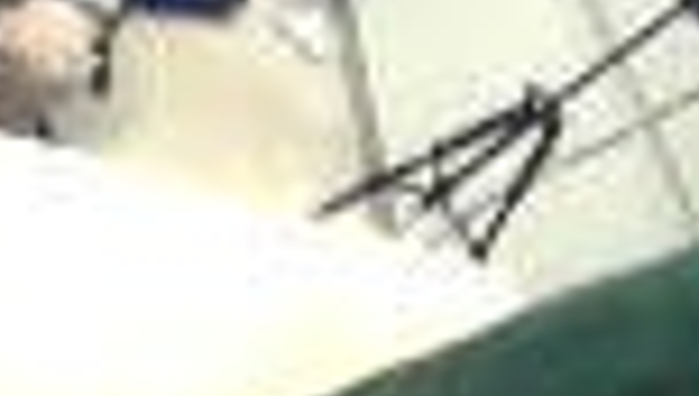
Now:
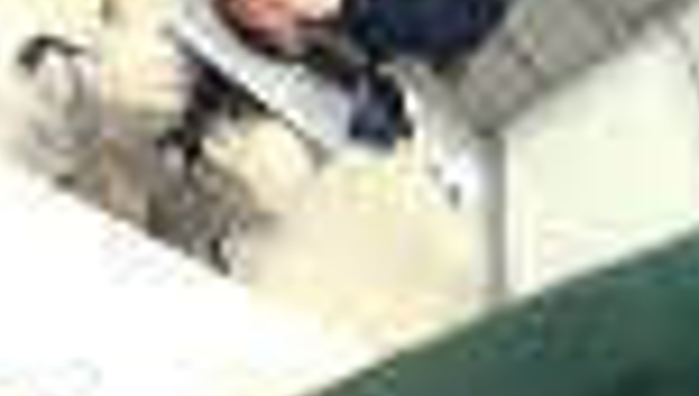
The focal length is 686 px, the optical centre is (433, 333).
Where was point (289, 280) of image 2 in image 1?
[144, 152]
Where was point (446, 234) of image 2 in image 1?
[302, 90]
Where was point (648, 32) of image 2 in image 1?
out of view
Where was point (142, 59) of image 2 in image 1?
out of view
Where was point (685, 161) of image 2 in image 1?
out of view
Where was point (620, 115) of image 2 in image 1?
out of view
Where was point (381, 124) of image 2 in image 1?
out of view
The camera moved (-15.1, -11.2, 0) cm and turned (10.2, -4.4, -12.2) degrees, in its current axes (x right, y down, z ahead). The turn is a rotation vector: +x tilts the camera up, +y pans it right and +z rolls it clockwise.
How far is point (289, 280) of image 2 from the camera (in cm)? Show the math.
Match in image 1: (144, 152)
Lens distortion: too large to triangulate
Estimated depth: about 160.0 cm
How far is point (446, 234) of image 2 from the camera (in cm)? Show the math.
Match in image 1: (302, 90)
Lens distortion: too large to triangulate
Estimated depth: about 218.8 cm
